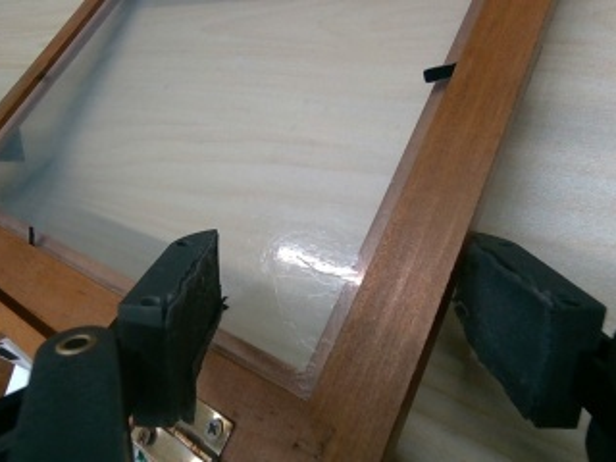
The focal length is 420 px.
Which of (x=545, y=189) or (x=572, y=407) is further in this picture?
(x=545, y=189)

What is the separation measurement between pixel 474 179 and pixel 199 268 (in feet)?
0.206

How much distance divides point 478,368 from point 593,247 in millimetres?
45

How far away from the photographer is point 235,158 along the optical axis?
0.180 metres

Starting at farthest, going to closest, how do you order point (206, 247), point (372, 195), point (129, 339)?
point (372, 195) → point (206, 247) → point (129, 339)

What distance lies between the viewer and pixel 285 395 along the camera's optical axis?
0.087 m

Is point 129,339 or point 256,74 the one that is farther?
point 256,74

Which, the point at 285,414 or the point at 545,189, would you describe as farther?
the point at 545,189

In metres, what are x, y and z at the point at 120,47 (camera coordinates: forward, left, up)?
(0.254, 0.115, 0.113)

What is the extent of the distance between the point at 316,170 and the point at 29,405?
123 millimetres

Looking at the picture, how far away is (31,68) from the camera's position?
0.234 m

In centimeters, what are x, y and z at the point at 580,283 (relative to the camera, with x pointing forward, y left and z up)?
(11.0, -7.2, -1.4)

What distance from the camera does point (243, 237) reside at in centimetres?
16.5

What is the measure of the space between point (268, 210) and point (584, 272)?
4.12 inches

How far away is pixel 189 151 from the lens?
19.5cm

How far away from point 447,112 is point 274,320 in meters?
0.088

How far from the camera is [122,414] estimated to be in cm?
5.1

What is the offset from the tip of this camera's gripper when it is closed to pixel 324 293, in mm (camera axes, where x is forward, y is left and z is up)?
(30, 2, -15)

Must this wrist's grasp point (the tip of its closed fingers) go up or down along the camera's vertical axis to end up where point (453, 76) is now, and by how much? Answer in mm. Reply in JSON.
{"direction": "up", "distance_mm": 47}

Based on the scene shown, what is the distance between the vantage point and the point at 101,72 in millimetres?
255

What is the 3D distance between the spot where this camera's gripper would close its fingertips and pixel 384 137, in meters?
0.058

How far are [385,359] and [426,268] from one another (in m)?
0.021

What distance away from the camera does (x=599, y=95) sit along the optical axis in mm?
122

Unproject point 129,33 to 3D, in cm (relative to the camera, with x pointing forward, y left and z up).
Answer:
(25.4, 10.9, 12.1)

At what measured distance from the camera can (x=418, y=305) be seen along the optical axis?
3.41 inches

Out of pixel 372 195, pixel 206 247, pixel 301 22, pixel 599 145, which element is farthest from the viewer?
pixel 301 22

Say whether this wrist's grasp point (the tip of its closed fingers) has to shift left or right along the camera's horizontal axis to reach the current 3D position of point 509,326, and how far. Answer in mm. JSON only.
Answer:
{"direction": "right", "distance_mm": 29}
